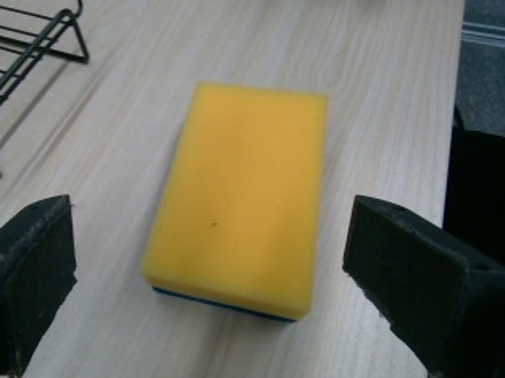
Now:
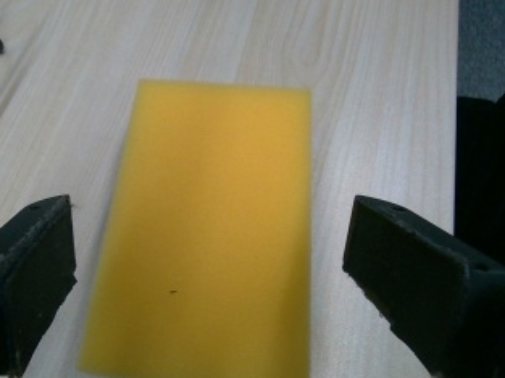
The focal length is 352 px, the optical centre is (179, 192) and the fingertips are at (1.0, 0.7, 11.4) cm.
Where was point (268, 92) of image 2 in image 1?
[295, 96]
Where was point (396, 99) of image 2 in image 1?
[401, 113]
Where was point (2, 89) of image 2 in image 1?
[85, 89]
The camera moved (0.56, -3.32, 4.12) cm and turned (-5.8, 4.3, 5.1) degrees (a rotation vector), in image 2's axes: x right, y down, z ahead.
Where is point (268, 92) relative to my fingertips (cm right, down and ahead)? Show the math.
In image 1: (295, 96)
Lens distortion: small
With the camera's turn undone = (295, 96) rotated by (5.8, -4.3, -5.1) degrees = (259, 50)
Shift in y = 50 - 92 = -42 px
Pixels from centre = 50 - 192 = -142 px
Depth = (focal length * move down - pixels from centre * move ahead) / shift = (352 * (-3.32) - (-142) * 4.12) / (-42) = (-1168.64 - (-585.04)) / (-42) = -583.6 / (-42) = 13.9 cm
Right of the camera = (x - centre x) * depth / focal length = (268 - 179) * 13.9 / 352 = 3.5 cm
Down from the camera = (y - centre y) * depth / focal length = (92 - 192) * 13.9 / 352 = -3.9 cm
From the fingertips = (right, down, depth) - fingertips = (3.5, -3.9, 13.9) - (1.0, 0.7, 11.4) = (2.5, -4.6, 2.5) cm
If I closed now, would that point be between the fingertips? no
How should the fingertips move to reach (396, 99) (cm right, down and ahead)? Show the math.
In image 1: (401, 113)
Lens distortion: small
With the camera's turn undone = (401, 113) rotated by (5.8, -4.3, -5.1) degrees = (363, 61)
Shift in y = 61 - 99 = -38 px
Pixels from centre = 61 - 192 = -131 px
Depth = (focal length * move down - pixels from centre * move ahead) / shift = (352 * (-3.32) - (-131) * 4.12) / (-38) = (-1168.64 - (-539.72)) / (-38) = -628.92 / (-38) = 16.6 cm
Right of the camera = (x - centre x) * depth / focal length = (396 - 179) * 16.6 / 352 = 10.2 cm
Down from the camera = (y - centre y) * depth / focal length = (99 - 192) * 16.6 / 352 = -4.4 cm
From the fingertips = (right, down, depth) - fingertips = (10.2, -4.4, 16.6) - (1.0, 0.7, 11.4) = (9.2, -5.1, 5.2) cm
If I closed now, would that point be between the fingertips? no
